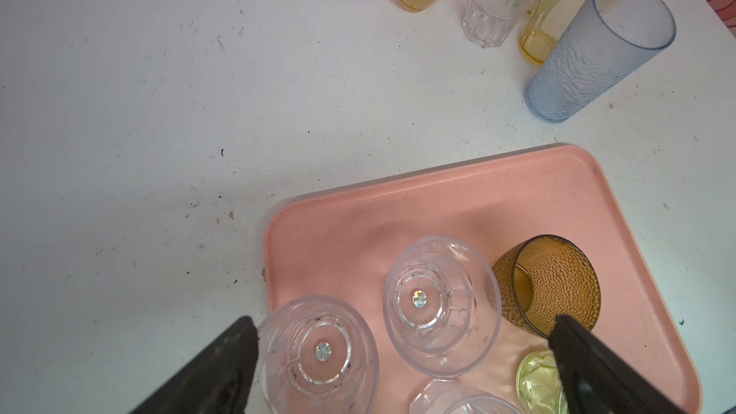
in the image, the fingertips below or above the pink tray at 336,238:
below
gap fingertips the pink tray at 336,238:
22 cm
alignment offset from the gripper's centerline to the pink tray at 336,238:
left 6 cm, then down 11 cm
